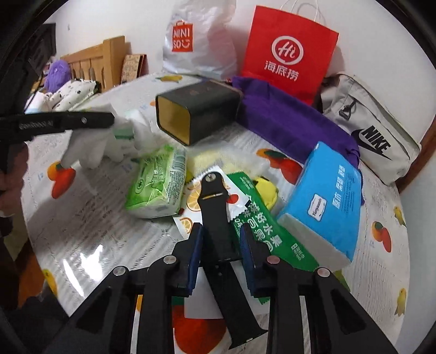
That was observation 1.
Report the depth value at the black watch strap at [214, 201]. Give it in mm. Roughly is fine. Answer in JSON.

{"result_mm": 143}

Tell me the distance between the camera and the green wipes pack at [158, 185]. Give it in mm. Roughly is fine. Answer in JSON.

{"result_mm": 139}

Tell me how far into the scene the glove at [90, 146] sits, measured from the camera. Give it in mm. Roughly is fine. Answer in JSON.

{"result_mm": 134}

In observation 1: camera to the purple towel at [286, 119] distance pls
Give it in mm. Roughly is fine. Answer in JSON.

{"result_mm": 342}

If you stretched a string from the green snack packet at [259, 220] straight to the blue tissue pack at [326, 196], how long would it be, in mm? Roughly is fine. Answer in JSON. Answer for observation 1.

{"result_mm": 74}

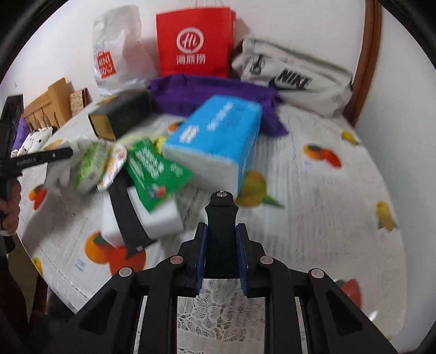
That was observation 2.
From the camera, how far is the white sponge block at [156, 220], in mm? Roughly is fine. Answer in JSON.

{"result_mm": 136}

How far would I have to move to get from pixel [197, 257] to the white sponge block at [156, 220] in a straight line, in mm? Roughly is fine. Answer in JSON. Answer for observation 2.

{"result_mm": 74}

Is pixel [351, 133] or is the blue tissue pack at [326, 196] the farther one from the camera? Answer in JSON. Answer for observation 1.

{"result": "pixel [351, 133]"}

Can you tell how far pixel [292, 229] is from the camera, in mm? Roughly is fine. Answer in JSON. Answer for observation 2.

{"result_mm": 169}

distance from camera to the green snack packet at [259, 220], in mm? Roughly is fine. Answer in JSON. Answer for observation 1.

{"result_mm": 138}

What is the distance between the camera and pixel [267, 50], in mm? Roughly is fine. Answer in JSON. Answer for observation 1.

{"result_mm": 332}

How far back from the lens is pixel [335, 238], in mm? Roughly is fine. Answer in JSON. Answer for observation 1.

{"result_mm": 117}

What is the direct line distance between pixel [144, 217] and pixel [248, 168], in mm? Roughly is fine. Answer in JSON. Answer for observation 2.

{"result_mm": 150}

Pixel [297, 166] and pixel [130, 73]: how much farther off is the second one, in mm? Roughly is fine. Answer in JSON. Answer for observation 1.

{"result_mm": 388}

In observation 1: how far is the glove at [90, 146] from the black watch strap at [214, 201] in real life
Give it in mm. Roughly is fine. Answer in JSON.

{"result_mm": 143}

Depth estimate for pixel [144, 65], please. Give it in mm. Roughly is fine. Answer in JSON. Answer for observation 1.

{"result_mm": 634}

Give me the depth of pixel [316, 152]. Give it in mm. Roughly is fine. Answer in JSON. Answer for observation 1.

{"result_mm": 193}

